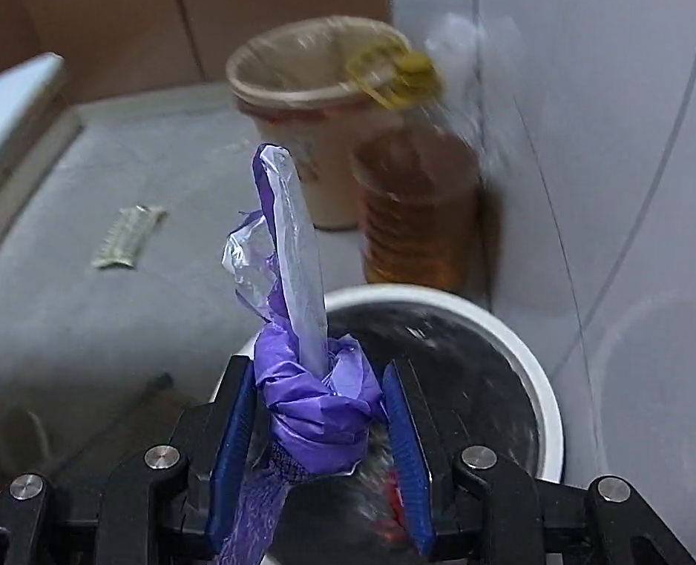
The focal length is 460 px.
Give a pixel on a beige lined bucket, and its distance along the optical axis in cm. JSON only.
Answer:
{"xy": [287, 96], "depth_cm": 54.0}

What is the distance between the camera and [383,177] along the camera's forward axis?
51.7 centimetres

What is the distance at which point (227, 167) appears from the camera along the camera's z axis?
0.916 metres

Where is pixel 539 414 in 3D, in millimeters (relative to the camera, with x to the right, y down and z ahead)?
(134, 93, 292)

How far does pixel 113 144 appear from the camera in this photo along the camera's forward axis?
3.427 feet

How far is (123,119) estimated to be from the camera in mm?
1091

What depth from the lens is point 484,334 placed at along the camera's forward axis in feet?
1.103

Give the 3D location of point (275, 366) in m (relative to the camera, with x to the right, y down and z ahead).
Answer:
(-0.017, 0.020, 0.108)

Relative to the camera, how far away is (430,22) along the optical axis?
0.677m

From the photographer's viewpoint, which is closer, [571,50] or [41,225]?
[571,50]

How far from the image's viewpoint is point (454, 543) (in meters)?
0.065

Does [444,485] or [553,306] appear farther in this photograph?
[553,306]

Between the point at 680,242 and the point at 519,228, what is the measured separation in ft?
1.058

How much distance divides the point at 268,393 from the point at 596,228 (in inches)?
9.40

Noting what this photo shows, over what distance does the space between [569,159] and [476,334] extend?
14.9 centimetres

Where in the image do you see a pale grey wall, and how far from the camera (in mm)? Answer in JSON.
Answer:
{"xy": [680, 44], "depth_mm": 134}

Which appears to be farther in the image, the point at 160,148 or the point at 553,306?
the point at 160,148

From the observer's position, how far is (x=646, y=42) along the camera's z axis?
163 millimetres

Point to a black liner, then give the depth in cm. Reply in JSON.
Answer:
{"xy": [494, 401], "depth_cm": 35.6}

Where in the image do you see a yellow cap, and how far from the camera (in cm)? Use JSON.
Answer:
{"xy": [418, 75], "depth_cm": 42.6}

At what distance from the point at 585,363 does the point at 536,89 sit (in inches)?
9.92
